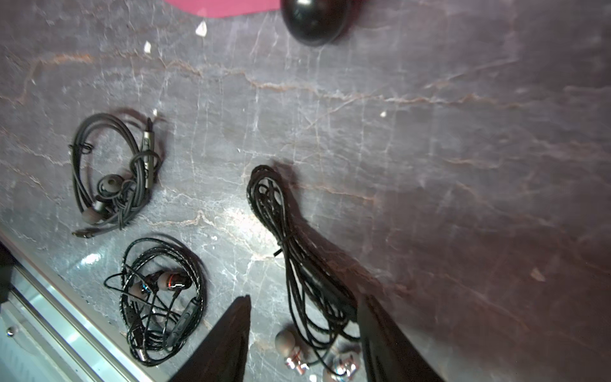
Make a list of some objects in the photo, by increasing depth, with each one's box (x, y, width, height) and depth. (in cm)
black round object: [281, 0, 71, 46]; 8.9 cm
black wired earphones: [247, 165, 113, 212]; 11.0 cm
black wired earphones: [70, 113, 91, 125]; 15.6 cm
black wired earphones: [104, 237, 103, 129]; 16.4 cm

